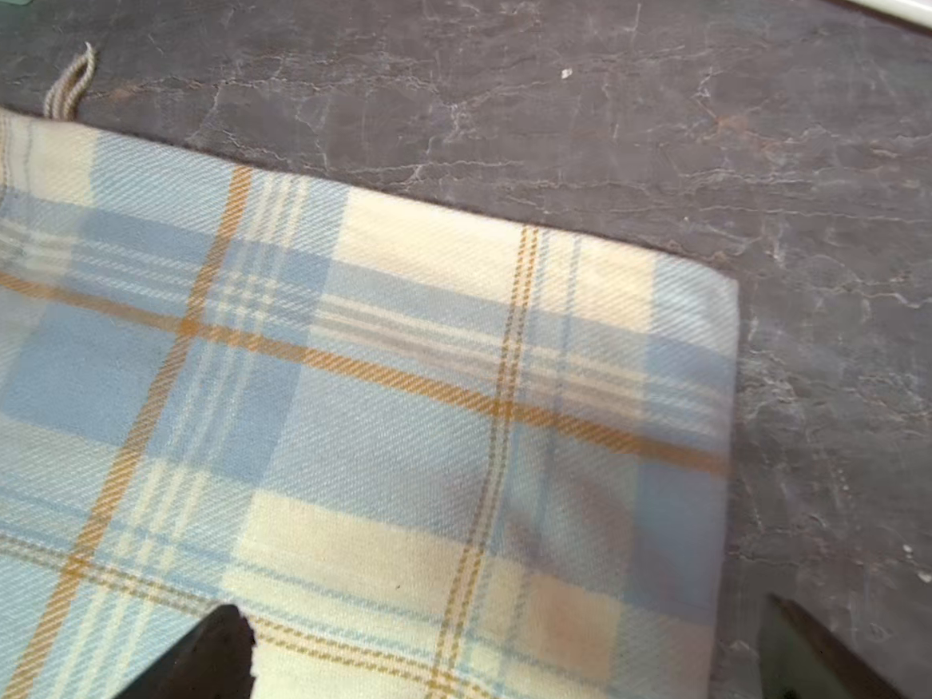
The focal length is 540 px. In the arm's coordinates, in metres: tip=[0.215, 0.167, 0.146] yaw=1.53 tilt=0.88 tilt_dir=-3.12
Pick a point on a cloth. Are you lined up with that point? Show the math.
Cloth: pixel (199, 380)
Going straight down, the gripper lands at: (522, 607)
Offset right in the picture: about -0.147 m
Offset up in the picture: about 0.085 m
Picture right, in the arm's axes = (cos(yaw), sin(yaw)) = (cos(1.53), sin(1.53)) = (0.041, 0.999)
Picture up, in the arm's axes = (-sin(yaw), cos(yaw)) = (-0.999, 0.041)
Move = offset right * picture right + offset up * picture up = -0.147 * (0.041, 0.999) + 0.085 * (-0.999, 0.041) = (-0.091, -0.143) m
New position = tip + move = (0.215, 0.167) + (-0.091, -0.143) = (0.124, 0.024) m
Distance to move = sqrt((-0.091)^2 + (-0.143)^2) = 0.169 m
Lined up (within 0.02 m)? 0.169 >= 0.02, so no
